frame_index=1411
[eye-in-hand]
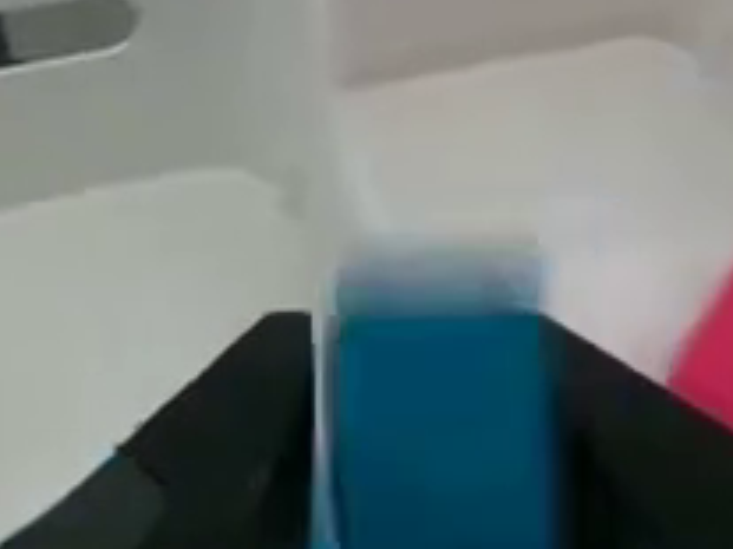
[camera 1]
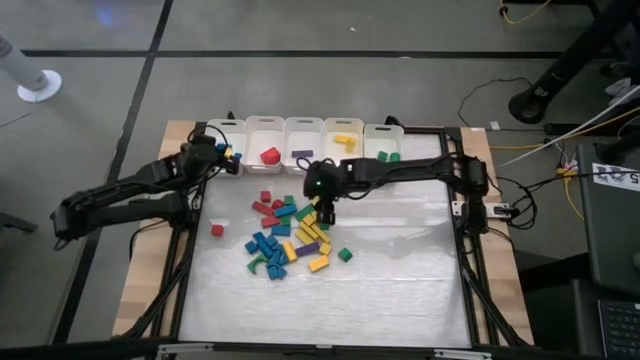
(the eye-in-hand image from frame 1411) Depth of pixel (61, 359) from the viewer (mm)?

282 millimeters.

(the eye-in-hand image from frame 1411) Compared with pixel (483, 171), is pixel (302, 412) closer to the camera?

Yes.

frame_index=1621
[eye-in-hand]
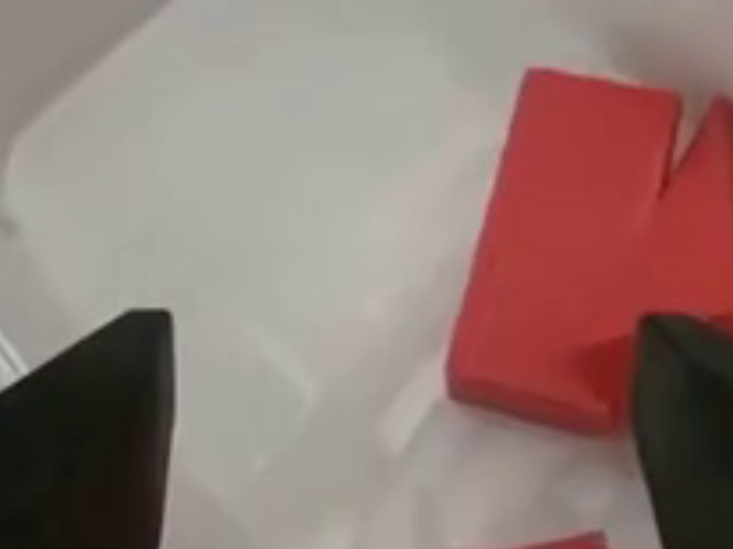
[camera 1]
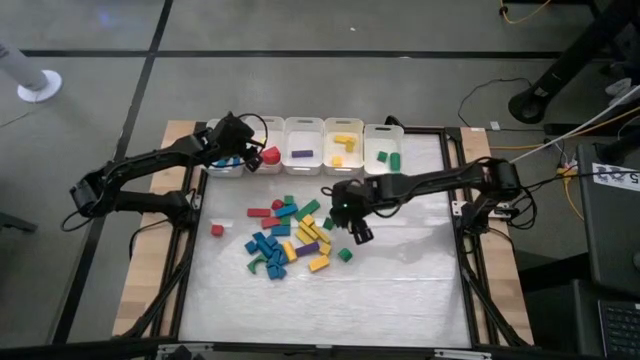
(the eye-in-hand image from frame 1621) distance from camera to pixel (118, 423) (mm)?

85 millimeters.

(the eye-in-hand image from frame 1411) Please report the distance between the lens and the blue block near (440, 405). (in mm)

87 millimeters.

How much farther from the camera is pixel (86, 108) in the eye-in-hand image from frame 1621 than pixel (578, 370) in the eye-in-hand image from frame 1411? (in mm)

170 millimeters.

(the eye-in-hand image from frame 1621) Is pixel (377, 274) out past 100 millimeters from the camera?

Yes.

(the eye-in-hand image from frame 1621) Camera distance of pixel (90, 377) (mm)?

89 millimeters.

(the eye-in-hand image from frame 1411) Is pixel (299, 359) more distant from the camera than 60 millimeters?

Yes.

